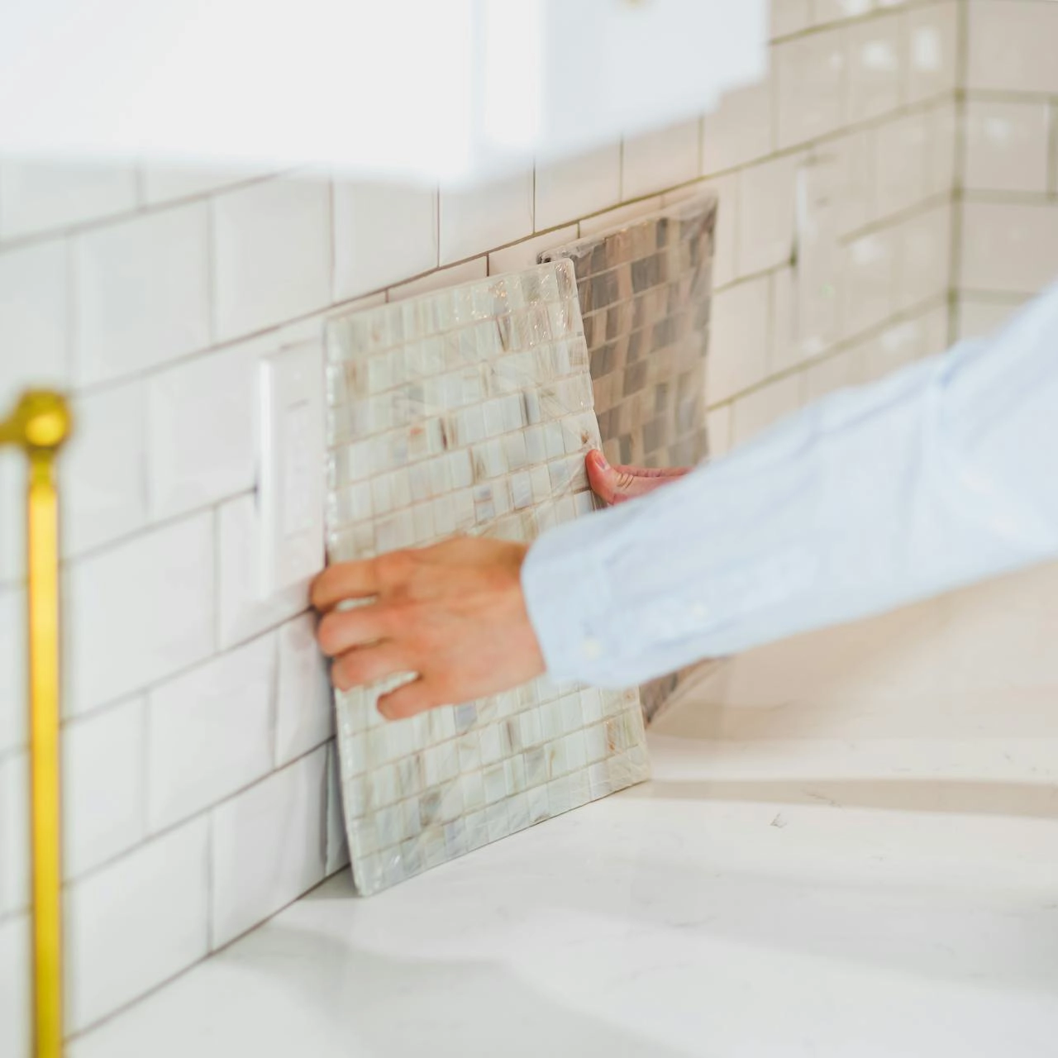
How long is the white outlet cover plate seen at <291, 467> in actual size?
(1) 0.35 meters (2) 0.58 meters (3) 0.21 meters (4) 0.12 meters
4
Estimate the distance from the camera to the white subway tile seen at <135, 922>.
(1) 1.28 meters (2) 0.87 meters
1
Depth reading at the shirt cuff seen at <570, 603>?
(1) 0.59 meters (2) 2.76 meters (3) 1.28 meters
3
